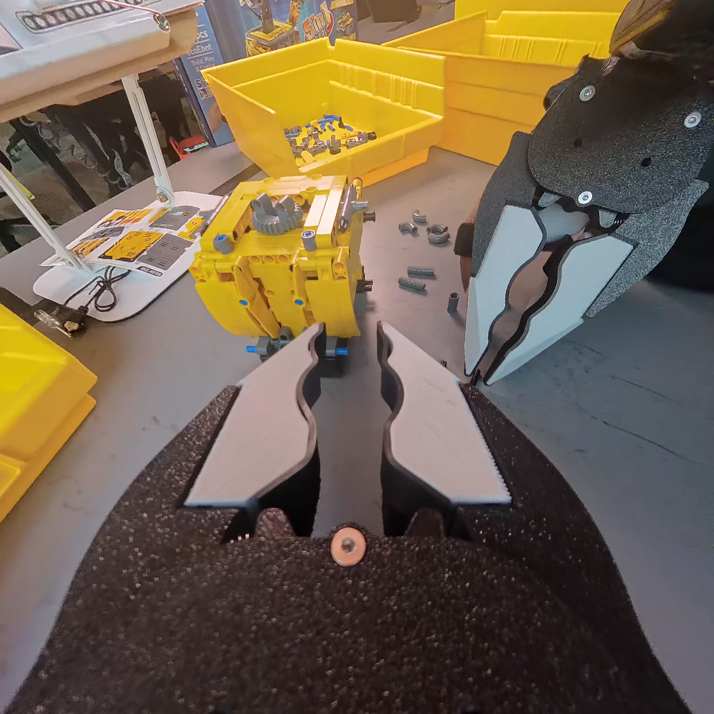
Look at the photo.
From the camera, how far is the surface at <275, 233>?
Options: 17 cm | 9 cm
17 cm
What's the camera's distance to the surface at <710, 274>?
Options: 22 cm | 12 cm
22 cm
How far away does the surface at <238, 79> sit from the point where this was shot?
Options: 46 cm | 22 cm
46 cm
